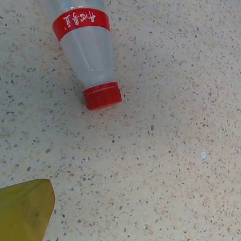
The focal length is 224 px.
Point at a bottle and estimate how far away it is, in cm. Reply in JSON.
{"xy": [81, 37], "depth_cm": 17.2}
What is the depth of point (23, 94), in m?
0.181
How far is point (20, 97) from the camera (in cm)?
17.9
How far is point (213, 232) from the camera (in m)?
0.218
